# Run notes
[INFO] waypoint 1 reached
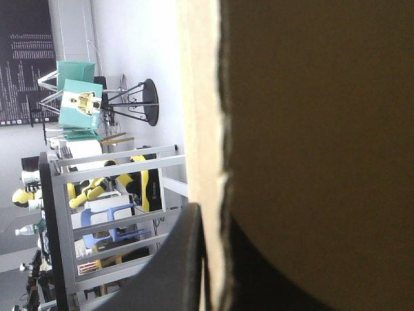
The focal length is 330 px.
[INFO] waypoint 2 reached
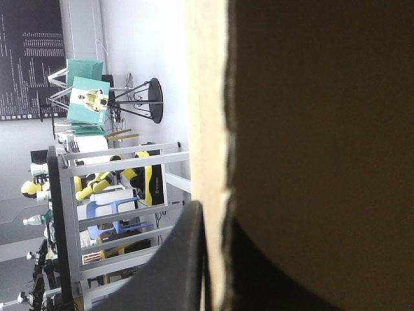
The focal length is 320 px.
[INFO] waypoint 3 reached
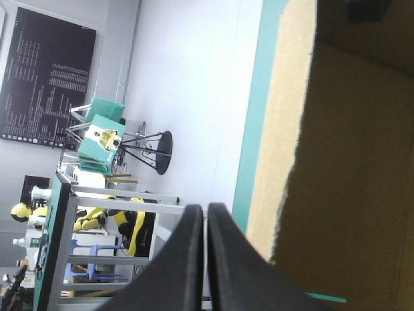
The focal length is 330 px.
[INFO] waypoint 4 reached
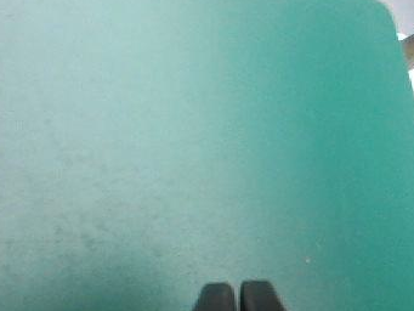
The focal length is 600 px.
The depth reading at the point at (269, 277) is 0.5 metres.
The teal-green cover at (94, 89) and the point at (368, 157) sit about 0.4 metres from each other.
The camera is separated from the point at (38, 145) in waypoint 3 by 5.6 metres.
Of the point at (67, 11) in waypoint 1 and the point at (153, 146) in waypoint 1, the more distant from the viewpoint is the point at (67, 11) in waypoint 1.
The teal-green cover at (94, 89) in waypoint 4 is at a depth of 0.4 metres.
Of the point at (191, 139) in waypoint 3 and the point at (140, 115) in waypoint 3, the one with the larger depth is the point at (140, 115) in waypoint 3.
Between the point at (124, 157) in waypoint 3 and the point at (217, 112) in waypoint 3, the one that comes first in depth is the point at (217, 112) in waypoint 3.
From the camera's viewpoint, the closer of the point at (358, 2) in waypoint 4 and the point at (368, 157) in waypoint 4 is the point at (368, 157) in waypoint 4.
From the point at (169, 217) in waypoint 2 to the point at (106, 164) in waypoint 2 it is 2.1 metres.
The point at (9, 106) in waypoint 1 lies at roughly 5.3 metres from the camera.
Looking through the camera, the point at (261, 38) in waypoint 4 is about 0.6 metres away.
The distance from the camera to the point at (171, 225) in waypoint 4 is 0.4 metres.
